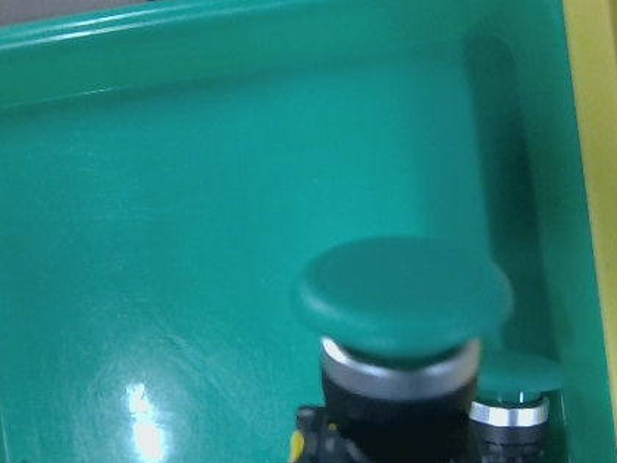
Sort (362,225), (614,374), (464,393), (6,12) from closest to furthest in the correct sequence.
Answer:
(464,393), (614,374), (362,225), (6,12)

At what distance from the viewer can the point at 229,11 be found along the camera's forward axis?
241 millimetres

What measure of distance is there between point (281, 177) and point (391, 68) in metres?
0.058

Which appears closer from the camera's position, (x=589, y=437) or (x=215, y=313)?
(x=589, y=437)

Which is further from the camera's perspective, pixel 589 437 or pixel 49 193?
pixel 49 193

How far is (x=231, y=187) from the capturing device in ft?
0.852

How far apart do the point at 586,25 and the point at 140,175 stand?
0.166m

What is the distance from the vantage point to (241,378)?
256 mm

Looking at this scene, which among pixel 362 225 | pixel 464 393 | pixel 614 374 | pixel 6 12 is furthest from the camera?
pixel 6 12

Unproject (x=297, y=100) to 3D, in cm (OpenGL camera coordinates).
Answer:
(-0.4, 4.9, -25.9)

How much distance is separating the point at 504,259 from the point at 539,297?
1.9cm

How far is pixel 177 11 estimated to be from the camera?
0.243 metres

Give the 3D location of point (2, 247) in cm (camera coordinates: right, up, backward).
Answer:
(-11.7, -0.6, -26.9)

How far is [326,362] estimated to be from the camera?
131 mm

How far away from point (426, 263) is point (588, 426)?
0.437 feet

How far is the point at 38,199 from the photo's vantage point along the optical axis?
268mm

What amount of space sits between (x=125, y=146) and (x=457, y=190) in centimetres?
12.6

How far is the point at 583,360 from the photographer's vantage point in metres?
0.231

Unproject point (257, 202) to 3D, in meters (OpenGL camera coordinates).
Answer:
(-0.019, 0.011, -0.258)

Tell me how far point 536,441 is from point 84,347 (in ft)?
0.549

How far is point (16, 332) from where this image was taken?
0.266m

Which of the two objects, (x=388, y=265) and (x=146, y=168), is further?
(x=146, y=168)

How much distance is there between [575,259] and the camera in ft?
0.758
